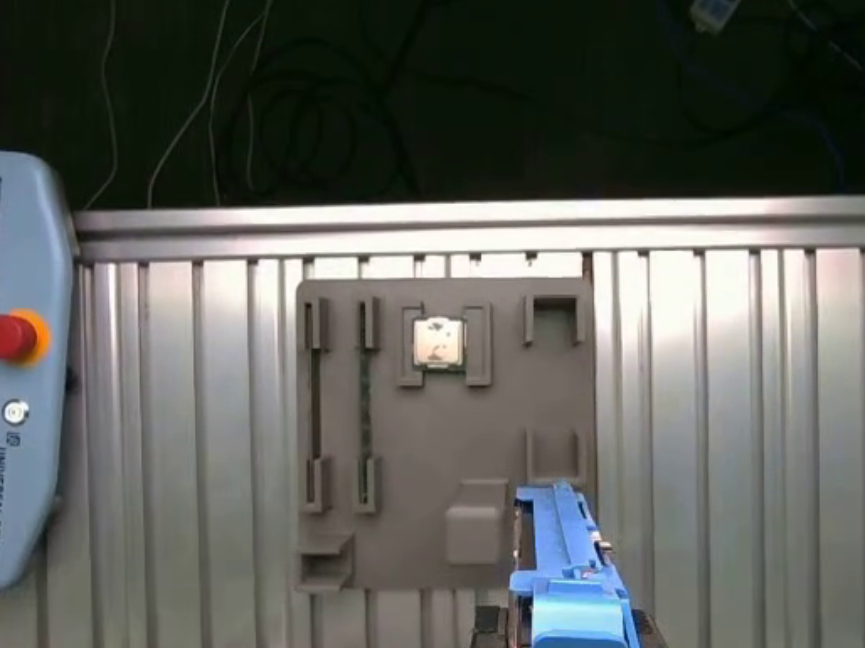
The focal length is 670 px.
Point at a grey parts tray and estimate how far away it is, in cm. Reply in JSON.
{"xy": [448, 393], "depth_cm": 46.5}
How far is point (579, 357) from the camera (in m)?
0.470
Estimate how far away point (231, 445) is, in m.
0.476
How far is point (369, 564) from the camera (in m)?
0.468
